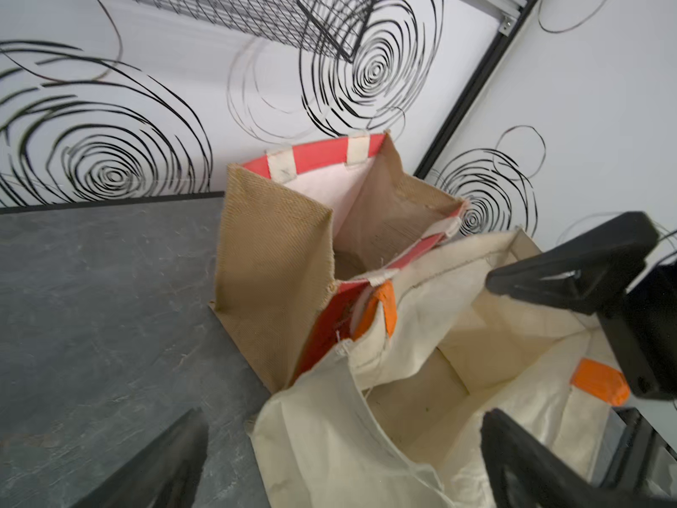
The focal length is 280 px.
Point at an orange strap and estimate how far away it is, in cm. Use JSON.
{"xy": [595, 378], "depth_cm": 28.5}
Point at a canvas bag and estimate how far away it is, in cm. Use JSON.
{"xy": [477, 352], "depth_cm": 45.0}
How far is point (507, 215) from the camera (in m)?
0.738
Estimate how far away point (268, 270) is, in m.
0.319
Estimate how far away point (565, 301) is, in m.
0.177
